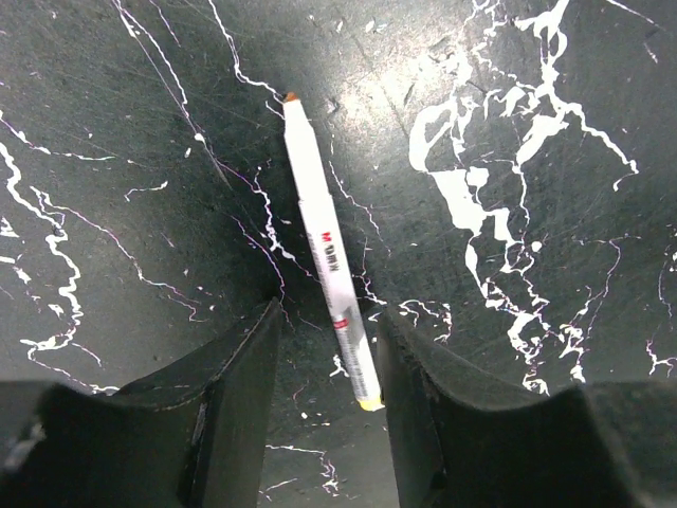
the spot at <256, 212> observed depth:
128 mm
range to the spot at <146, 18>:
97 mm
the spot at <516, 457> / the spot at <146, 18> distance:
114 mm
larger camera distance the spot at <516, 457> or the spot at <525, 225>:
The spot at <525, 225>
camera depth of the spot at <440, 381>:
78 mm
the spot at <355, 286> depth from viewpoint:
151 mm
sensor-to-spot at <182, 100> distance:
108 mm
